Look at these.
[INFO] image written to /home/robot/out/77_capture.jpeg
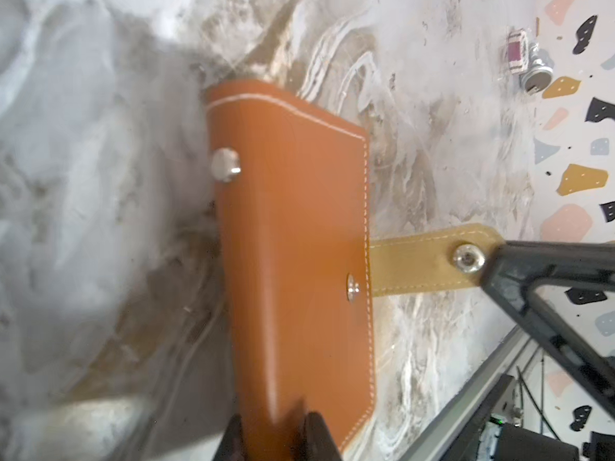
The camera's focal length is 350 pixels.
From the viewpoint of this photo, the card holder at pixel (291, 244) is 85 millimetres away.
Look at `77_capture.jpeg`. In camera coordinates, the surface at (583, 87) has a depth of 519 millimetres.
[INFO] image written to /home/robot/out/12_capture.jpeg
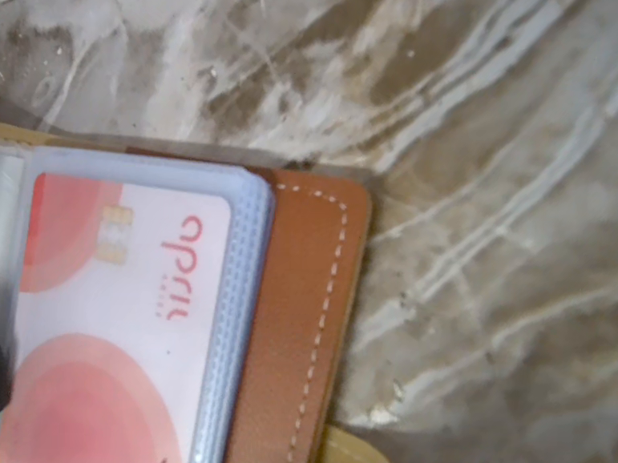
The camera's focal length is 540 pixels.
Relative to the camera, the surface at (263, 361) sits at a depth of 98 millimetres.
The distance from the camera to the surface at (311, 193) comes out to 100 millimetres.
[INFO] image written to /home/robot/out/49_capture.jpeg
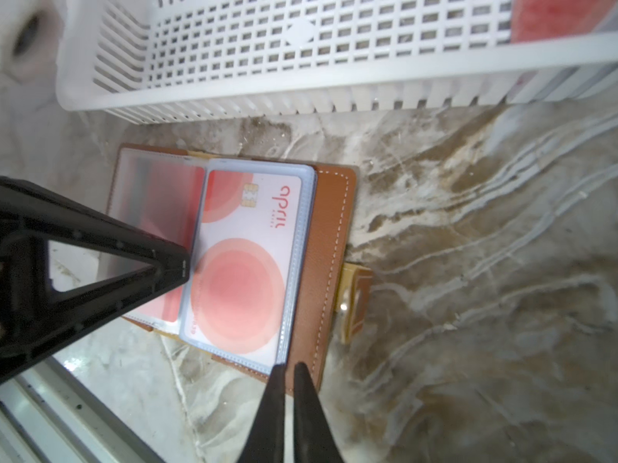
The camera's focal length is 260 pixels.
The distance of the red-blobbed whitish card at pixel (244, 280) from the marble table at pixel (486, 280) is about 104 millimetres.
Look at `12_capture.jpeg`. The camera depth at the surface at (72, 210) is 113 millimetres.
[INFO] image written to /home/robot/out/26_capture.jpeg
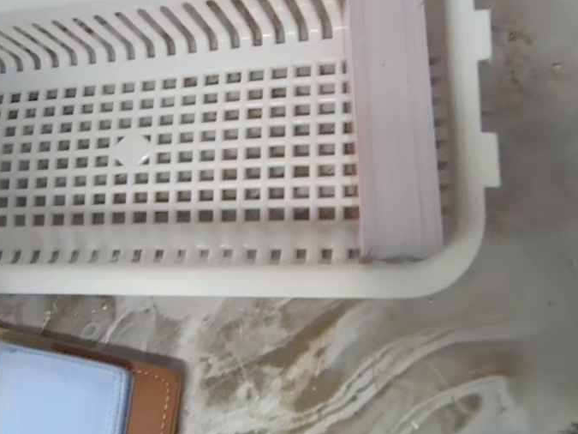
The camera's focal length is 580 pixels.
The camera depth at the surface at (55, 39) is 239 millimetres.
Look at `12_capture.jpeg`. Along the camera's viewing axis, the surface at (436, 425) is 94 millimetres out.
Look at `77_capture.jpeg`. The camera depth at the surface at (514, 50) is 375 millimetres.
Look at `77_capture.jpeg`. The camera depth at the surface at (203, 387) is 107 millimetres.
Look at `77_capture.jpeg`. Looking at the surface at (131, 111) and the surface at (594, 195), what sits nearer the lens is the surface at (131, 111).
